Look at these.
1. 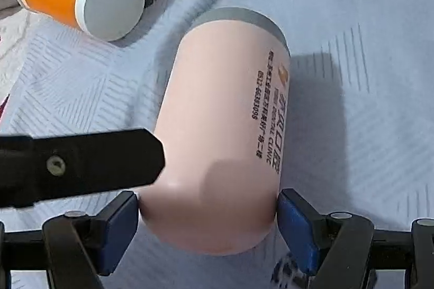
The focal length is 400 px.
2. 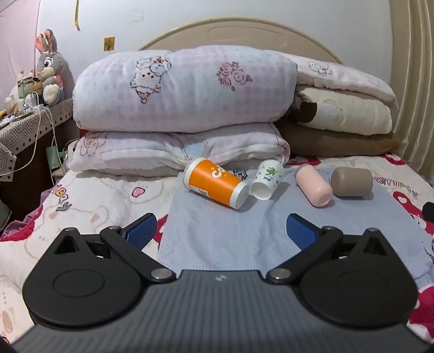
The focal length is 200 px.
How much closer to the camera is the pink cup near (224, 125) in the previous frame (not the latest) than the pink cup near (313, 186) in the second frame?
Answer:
28.1 centimetres
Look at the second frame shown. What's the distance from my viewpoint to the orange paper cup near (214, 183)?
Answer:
Approx. 42.0 centimetres
